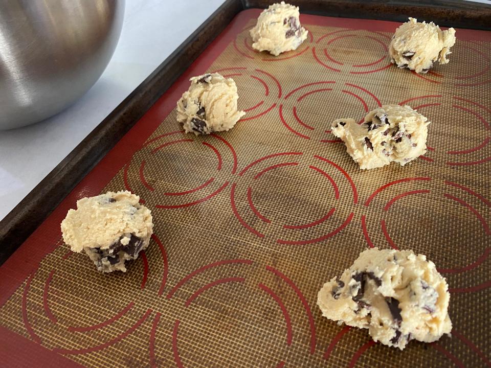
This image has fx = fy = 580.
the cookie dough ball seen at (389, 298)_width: 54 mm
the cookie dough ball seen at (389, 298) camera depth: 246 mm
